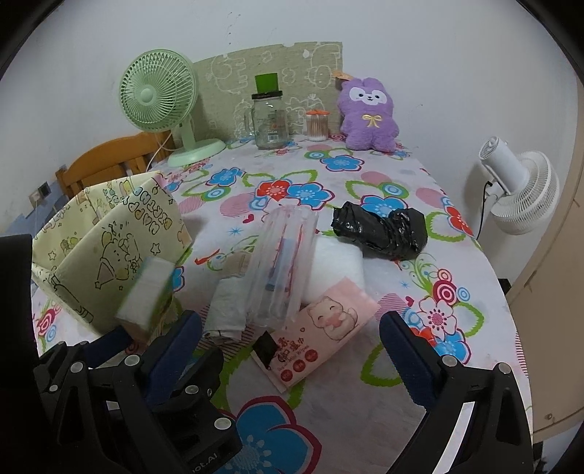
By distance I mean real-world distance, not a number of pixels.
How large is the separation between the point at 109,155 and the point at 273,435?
1.03 meters

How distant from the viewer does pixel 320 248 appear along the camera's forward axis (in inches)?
7.63

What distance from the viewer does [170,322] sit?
0.564 ft

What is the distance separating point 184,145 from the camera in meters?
0.52

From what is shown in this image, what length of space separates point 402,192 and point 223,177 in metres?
0.32

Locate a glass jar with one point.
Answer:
[270, 120]

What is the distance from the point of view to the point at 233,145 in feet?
1.86

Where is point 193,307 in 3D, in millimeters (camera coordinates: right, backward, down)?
(-88, -186, 52)

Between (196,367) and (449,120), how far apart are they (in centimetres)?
77.0

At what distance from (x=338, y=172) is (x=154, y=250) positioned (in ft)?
1.00

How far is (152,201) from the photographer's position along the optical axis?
0.597 feet

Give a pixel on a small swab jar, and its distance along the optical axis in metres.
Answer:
[317,126], 0.495 metres

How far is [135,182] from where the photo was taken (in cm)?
20.2

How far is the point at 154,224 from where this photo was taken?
0.617ft

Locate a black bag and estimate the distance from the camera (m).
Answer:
[380, 230], 0.186 m

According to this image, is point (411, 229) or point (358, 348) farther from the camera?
point (411, 229)

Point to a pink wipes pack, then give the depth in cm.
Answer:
[318, 328], 14.8 cm

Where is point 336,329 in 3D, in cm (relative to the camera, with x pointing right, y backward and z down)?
(3.2, -14.5, 5.4)

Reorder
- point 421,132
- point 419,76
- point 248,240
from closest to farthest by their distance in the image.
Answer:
point 248,240, point 419,76, point 421,132

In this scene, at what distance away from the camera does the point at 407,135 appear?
526 millimetres

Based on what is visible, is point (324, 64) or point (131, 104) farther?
point (324, 64)

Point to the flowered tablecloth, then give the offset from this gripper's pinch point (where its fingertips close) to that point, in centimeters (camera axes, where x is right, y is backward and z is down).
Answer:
(365, 419), offset (4.7, 2.2, 7.2)

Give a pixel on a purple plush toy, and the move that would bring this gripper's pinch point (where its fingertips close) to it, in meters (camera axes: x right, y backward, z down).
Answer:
(369,113), offset (0.174, -0.281, -0.339)
